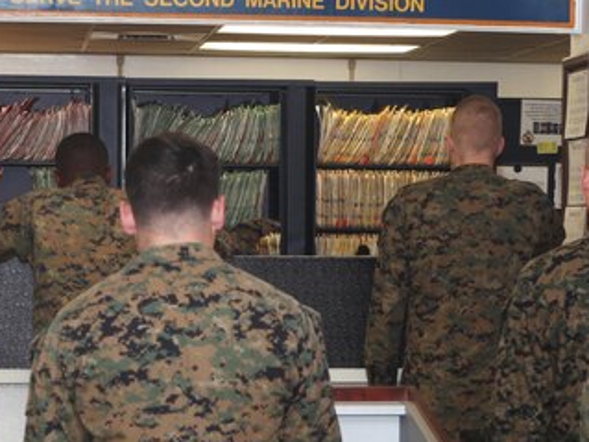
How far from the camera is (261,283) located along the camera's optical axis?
7.82ft

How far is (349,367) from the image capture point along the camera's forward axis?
457cm

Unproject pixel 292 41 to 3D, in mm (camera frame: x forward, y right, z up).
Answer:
(7601, -12, 944)

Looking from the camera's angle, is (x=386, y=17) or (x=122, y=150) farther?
(x=122, y=150)

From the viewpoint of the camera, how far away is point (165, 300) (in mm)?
2267

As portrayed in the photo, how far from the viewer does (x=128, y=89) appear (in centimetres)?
658

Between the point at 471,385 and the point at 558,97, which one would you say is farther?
the point at 558,97

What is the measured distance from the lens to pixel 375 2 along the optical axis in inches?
204

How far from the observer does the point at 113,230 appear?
4.20m

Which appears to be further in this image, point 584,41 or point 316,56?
point 316,56

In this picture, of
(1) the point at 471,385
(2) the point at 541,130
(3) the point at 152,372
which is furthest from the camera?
(2) the point at 541,130

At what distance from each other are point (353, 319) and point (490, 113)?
779 mm

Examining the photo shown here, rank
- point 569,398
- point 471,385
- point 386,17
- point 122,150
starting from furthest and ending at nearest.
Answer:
point 122,150, point 386,17, point 471,385, point 569,398

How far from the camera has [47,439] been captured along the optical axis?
7.43ft

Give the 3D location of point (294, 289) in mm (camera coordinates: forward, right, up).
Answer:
(4542, 0, -218)

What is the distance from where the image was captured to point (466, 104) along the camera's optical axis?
4.39m

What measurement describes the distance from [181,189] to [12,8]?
2.81 m

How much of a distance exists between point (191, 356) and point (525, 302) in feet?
3.74

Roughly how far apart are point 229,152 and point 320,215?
0.76 metres

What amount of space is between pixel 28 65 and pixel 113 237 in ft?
15.7

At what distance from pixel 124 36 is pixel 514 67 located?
3.24 metres

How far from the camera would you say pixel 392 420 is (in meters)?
3.55

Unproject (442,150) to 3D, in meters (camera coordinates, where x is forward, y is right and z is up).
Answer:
(7.39, 0.75, 0.36)
